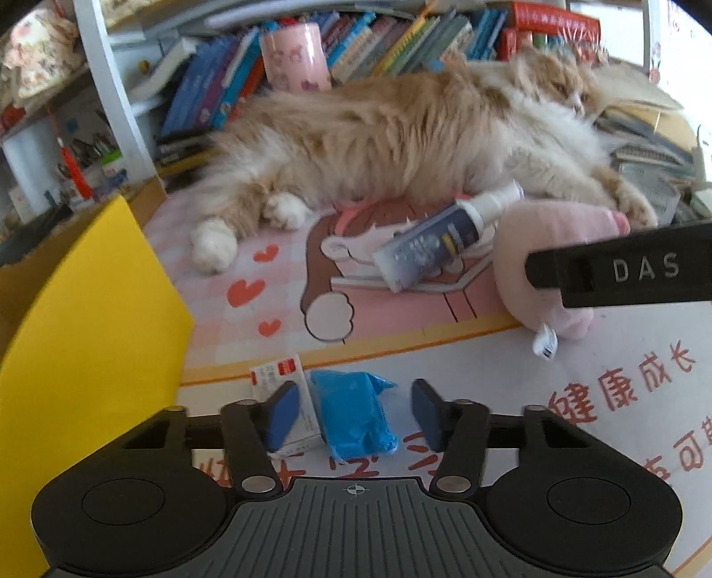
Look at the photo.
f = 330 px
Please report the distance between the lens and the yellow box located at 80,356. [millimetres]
About 112 mm.
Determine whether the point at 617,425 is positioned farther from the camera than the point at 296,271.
No.
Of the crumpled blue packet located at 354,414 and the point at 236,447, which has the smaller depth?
The point at 236,447.
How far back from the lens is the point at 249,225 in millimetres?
About 301 mm.
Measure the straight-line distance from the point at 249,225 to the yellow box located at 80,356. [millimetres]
About 215 mm.
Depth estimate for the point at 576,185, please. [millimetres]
About 264 mm.
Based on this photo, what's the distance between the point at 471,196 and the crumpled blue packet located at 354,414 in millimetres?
About 256 mm.
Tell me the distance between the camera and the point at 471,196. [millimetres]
About 309 mm.
